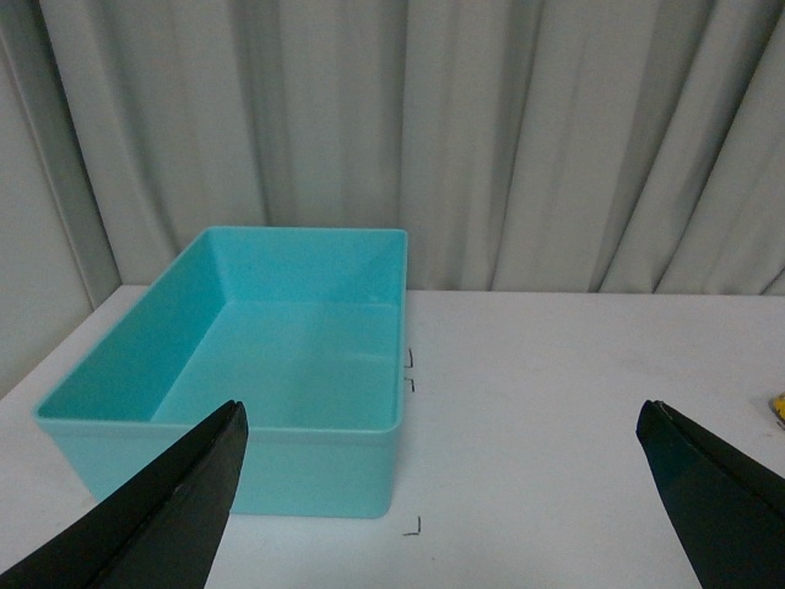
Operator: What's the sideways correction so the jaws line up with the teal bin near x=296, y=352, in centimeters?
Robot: 11.2cm left
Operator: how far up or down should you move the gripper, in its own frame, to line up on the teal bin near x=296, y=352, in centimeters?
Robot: 24.3cm down
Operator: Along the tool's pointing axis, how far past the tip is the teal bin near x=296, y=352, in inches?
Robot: approx. 13.9in
